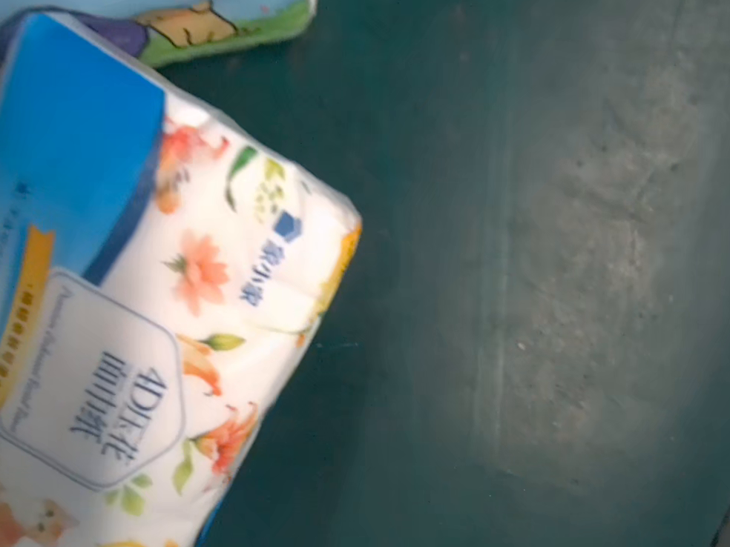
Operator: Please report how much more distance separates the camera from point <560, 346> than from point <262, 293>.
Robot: Something like 7.3 centimetres.
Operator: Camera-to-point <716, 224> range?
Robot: I'd say 18.0 centimetres.
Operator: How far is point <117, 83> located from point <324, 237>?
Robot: Best guess: 5.2 centimetres.
